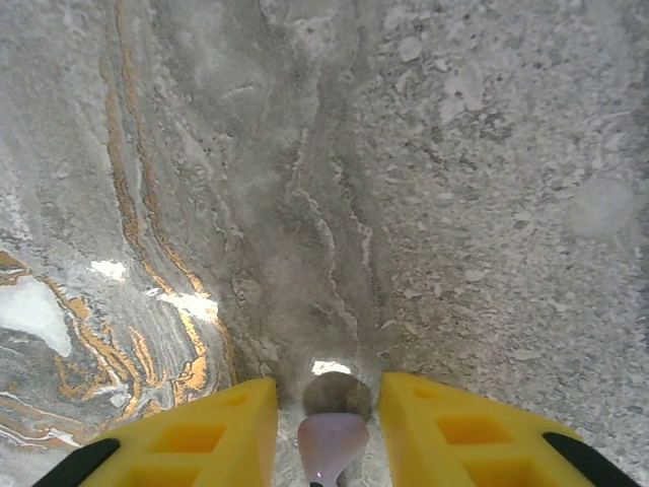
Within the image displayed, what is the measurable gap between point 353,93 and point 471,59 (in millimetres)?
22

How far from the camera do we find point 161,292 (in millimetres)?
89

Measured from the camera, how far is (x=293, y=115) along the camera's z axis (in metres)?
0.075

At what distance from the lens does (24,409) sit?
103 millimetres

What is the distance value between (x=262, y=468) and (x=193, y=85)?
0.244 ft

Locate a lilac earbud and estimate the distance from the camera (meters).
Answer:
[331,446], 0.090 meters

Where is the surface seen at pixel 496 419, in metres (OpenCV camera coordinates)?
(0.030, 0.030, 0.068)

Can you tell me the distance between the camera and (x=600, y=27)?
2.64 inches

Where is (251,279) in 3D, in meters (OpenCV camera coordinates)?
(-0.016, 0.008, 0.087)

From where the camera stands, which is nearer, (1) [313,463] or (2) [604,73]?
(2) [604,73]

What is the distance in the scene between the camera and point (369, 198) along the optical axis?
0.079 metres

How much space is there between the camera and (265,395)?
0.265ft

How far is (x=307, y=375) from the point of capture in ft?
0.306

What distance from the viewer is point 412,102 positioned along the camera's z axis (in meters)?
0.073

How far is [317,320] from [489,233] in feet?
0.133

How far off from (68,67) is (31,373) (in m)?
0.075
